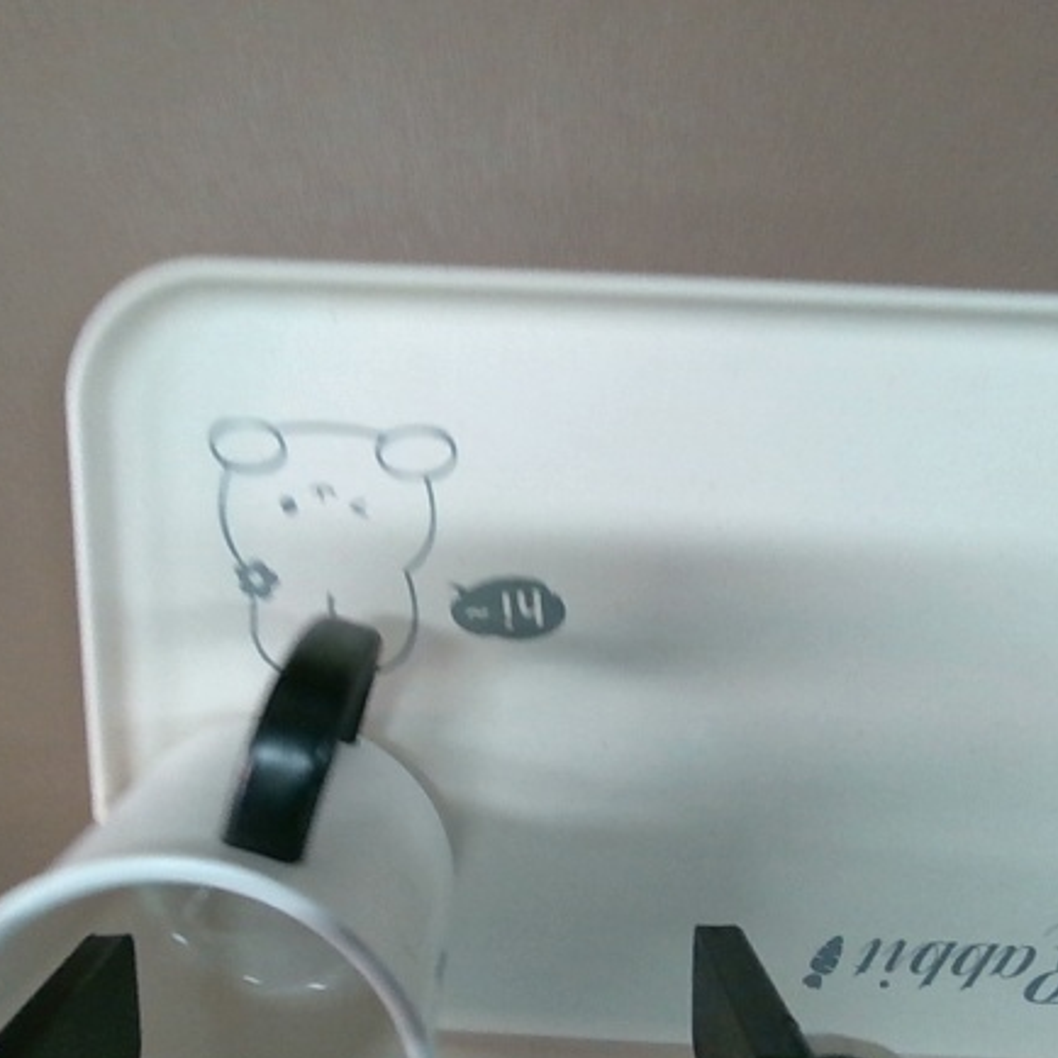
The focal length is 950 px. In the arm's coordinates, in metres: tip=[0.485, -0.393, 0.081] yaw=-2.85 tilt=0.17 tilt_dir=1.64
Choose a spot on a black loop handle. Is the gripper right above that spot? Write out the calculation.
Black loop handle: at (305, 734)
Going straight down, the gripper lands at: (452, 755)
Error right in the image ≈ -0.021 m
Error up in the image ≈ 0.034 m
Image right, in the arm's axes = (cos(yaw), sin(yaw)) = (cos(-2.85), sin(-2.85)) = (-0.958, -0.287)
Image up, in the arm's axes = (-sin(yaw), cos(yaw)) = (0.287, -0.958)
Move = error right × image right + error up × image up = -0.021 × (-0.958, -0.287) + 0.034 × (0.287, -0.958) = (0.030, -0.027) m
Goal = tip + move = (0.485, -0.393) + (0.030, -0.027) = (0.515, -0.420) m
Distance to move = √(0.030² + (-0.027)²) = 0.040 m
Lined up (within 0.02 m)? 0.040 ≥ 0.02, so no
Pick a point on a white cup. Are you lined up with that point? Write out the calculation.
White cup: at (388, 842)
Going straight down, the gripper lands at: (452, 755)
Error right in the image ≈ -0.010 m
Error up in the image ≈ 0.000 m
Image right, in the arm's axes = (cos(yaw), sin(yaw)) = (cos(-2.85), sin(-2.85)) = (-0.958, -0.287)
Image up, in the arm's axes = (-sin(yaw), cos(yaw)) = (0.287, -0.958)
Move = error right × image right + error up × image up = -0.010 × (-0.958, -0.287) + 0.000 × (0.287, -0.958) = (0.010, 0.003) m
Goal = tip + move = (0.485, -0.393) + (0.010, 0.003) = (0.495, -0.390) m
Distance to move = √(0.010² + 0.003²) = 0.010 m
Lined up (within 0.02 m)? 0.010 < 0.02, so yes
